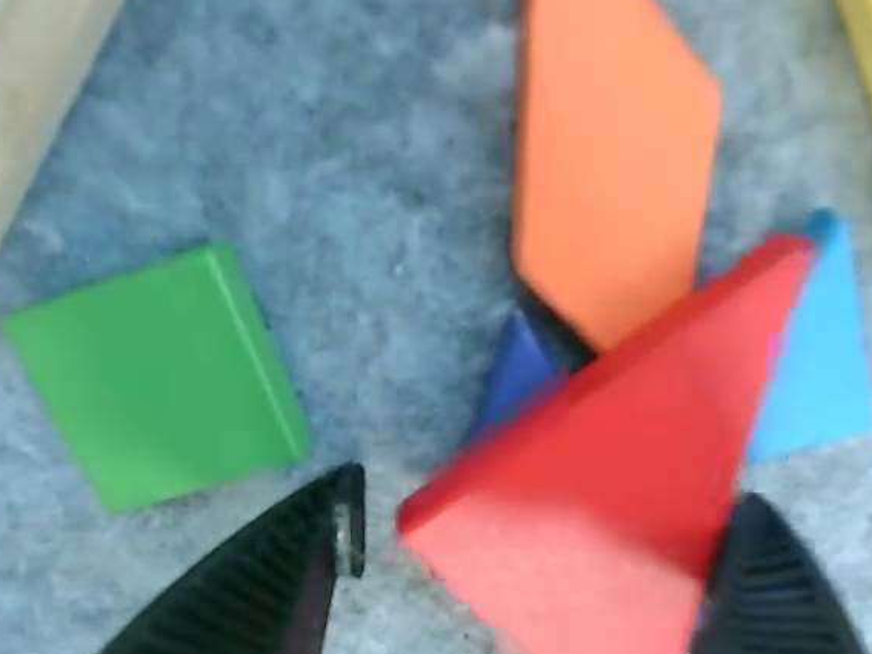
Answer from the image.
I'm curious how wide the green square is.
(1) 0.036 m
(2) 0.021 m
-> (1) 0.036 m
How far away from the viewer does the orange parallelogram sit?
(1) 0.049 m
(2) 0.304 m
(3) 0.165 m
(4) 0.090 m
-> (4) 0.090 m
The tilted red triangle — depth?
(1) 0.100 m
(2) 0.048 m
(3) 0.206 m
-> (1) 0.100 m
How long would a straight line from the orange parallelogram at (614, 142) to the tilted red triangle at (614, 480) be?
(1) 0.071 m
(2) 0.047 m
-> (2) 0.047 m
